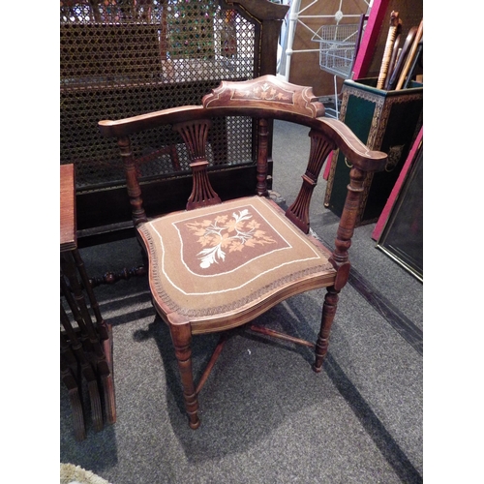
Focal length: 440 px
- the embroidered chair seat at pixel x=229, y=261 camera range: 37.3 in
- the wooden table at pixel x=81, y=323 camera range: 40.4 in
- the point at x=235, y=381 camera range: 45.6 in
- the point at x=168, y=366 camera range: 46.9 in
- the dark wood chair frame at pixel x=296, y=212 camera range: 43.9 in
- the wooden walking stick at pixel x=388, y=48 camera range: 57.5 in
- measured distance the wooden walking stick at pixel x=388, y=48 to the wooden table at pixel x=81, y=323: 50.5 in
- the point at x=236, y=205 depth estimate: 44.7 in
